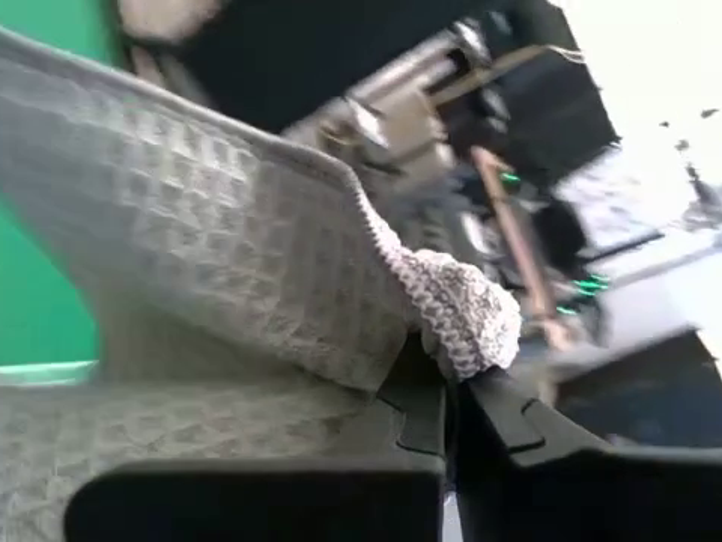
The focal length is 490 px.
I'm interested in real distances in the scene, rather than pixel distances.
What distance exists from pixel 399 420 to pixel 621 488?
0.03 metres

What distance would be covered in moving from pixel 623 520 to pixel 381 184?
2.41 metres

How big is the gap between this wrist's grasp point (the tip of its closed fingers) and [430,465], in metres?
0.07

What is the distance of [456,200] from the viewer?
92.06 inches

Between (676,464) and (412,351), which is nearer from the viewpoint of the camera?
(676,464)

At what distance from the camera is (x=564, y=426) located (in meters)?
0.07

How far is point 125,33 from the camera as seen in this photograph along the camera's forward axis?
70.1 centimetres

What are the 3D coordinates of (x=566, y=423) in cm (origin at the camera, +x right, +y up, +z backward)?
(2.9, -2.1, -6.6)

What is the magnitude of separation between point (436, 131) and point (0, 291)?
2.20m

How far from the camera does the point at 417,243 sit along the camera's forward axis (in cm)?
239.9

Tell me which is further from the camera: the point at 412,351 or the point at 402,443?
the point at 412,351

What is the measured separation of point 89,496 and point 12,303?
1.539 ft

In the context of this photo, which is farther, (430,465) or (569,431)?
(569,431)

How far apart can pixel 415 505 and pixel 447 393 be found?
0.162 ft

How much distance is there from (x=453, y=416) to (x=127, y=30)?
0.80m

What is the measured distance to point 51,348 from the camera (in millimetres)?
434

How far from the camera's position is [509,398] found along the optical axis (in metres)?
0.07

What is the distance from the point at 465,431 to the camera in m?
0.08

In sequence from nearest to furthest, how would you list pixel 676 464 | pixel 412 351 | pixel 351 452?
pixel 676 464 < pixel 351 452 < pixel 412 351

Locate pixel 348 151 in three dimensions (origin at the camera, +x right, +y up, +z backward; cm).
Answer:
(-5.9, 57.9, -238.1)

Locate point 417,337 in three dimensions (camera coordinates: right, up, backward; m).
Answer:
(0.012, -0.014, -0.105)

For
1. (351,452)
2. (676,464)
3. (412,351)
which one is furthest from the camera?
(412,351)

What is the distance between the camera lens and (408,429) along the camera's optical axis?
0.213 ft

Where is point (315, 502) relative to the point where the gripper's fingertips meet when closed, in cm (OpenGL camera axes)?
(-2.0, 0.2, 7.3)

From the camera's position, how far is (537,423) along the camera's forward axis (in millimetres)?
66
